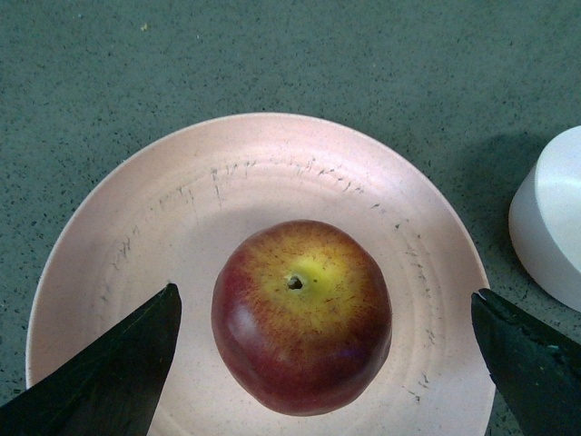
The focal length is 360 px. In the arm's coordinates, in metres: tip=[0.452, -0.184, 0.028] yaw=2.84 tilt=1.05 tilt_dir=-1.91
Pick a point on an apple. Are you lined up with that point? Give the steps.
Apple: at (301, 306)
Where the gripper would land if lowered vertically: (308, 323)
Gap right in the image ~ -0.002 m
Gap up in the image ~ 0.006 m
Image right, in the arm's axes = (cos(yaw), sin(yaw)) = (cos(2.84), sin(2.84)) = (-0.955, 0.297)
Image up, in the arm's axes = (-sin(yaw), cos(yaw)) = (-0.297, -0.955)
Move = gap right * image right + gap up * image up = -0.002 * (-0.955, 0.297) + 0.006 * (-0.297, -0.955) = (0.000, -0.006) m
Goal = tip + move = (0.452, -0.184) + (0.000, -0.006) = (0.452, -0.190) m
Distance to move = sqrt(0.000**2 + (-0.006)**2) = 0.006 m
Lined up (within 0.02 m)? 0.006 < 0.02, so yes
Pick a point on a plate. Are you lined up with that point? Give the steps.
Plate: at (166, 218)
Where the gripper would land if lowered vertically: (308, 323)
Gap right in the image ~ -0.076 m
Gap up in the image ~ 0.078 m
Image right, in the arm's axes = (cos(yaw), sin(yaw)) = (cos(2.84), sin(2.84)) = (-0.955, 0.297)
Image up, in the arm's axes = (-sin(yaw), cos(yaw)) = (-0.297, -0.955)
Move = gap right * image right + gap up * image up = -0.076 * (-0.955, 0.297) + 0.078 * (-0.297, -0.955) = (0.049, -0.097) m
Goal = tip + move = (0.452, -0.184) + (0.049, -0.097) = (0.501, -0.281) m
Distance to move = sqrt(0.049**2 + (-0.097)**2) = 0.109 m
Lined up (within 0.02 m)? 0.109 >= 0.02, so no
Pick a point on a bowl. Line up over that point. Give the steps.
Bowl: at (536, 231)
Where the gripper would land if lowered vertically: (308, 323)
Gap right in the image ~ 0.130 m
Gap up in the image ~ 0.063 m
Image right, in the arm's axes = (cos(yaw), sin(yaw)) = (cos(2.84), sin(2.84)) = (-0.955, 0.297)
Image up, in the arm's axes = (-sin(yaw), cos(yaw)) = (-0.297, -0.955)
Move = gap right * image right + gap up * image up = 0.130 * (-0.955, 0.297) + 0.063 * (-0.297, -0.955) = (-0.143, -0.022) m
Goal = tip + move = (0.452, -0.184) + (-0.143, -0.022) = (0.309, -0.206) m
Distance to move = sqrt((-0.143)**2 + (-0.022)**2) = 0.145 m
Lined up before moving (within 0.02 m)? 0.145 >= 0.02, so no
